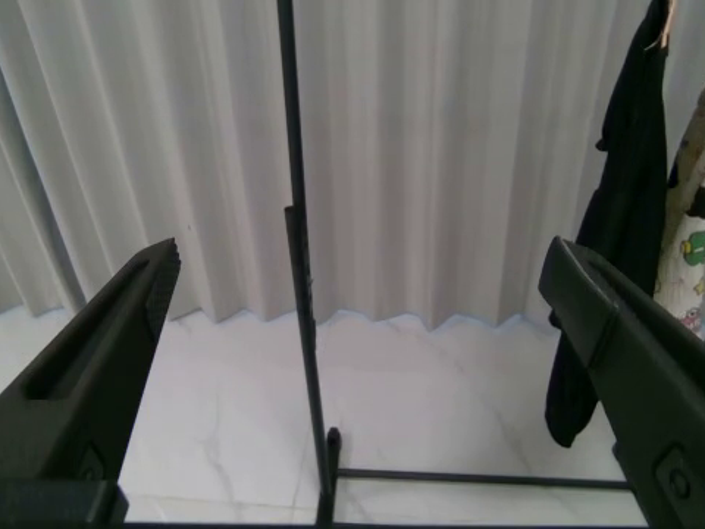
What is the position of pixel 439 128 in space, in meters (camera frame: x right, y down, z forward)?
(0.249, -0.390, 1.384)

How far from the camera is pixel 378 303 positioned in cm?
169.6

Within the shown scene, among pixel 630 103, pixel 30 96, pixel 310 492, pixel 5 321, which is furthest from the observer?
pixel 5 321

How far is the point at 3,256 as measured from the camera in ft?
5.405

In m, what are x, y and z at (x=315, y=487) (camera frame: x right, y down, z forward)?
(-0.091, 0.538, 1.134)

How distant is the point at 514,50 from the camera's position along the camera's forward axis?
4.135ft

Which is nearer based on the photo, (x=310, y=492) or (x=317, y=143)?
(x=310, y=492)

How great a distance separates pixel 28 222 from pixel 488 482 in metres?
1.667

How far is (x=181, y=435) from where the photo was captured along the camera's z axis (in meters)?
1.272

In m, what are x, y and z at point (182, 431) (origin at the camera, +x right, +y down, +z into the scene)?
(-0.472, 0.465, 1.287)

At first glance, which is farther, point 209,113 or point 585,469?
point 209,113

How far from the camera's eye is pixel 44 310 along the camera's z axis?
70.11 inches

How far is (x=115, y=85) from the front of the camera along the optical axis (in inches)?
52.85

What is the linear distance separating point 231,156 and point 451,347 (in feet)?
3.078

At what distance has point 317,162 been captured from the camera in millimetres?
1492

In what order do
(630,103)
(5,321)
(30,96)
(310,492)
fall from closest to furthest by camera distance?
(630,103)
(310,492)
(30,96)
(5,321)

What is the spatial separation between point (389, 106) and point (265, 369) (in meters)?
0.887

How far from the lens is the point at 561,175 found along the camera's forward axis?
1427 mm

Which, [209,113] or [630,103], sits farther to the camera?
[209,113]

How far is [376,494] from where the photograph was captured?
1.115 m

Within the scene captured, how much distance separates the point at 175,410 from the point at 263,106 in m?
0.931

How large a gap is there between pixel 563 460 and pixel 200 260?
1228 mm

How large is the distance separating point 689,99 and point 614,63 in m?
0.231
